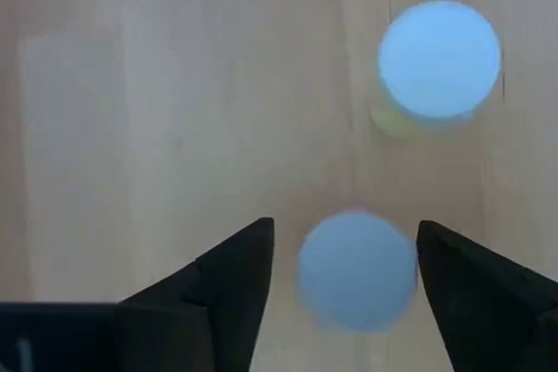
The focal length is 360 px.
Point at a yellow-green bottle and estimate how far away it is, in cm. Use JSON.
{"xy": [439, 65], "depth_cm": 7.8}
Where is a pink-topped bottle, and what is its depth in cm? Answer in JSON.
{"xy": [357, 272], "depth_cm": 8.1}
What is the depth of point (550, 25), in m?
0.135
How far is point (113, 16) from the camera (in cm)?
15.0
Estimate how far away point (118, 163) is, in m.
0.150
